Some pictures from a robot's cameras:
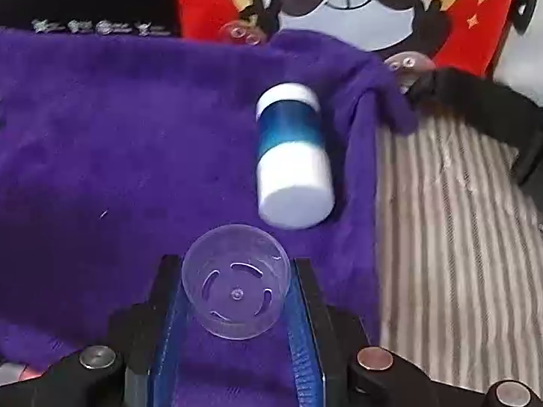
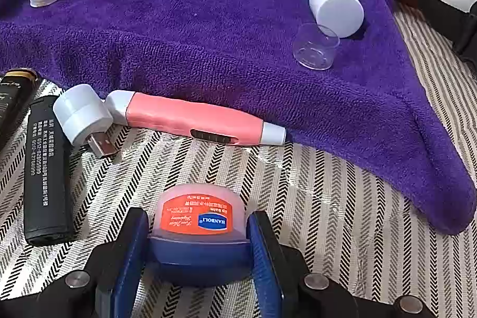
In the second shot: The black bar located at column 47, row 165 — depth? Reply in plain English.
Maybe 13.0 cm.
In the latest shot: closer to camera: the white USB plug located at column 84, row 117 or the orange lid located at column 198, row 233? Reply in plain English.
Closer: the orange lid
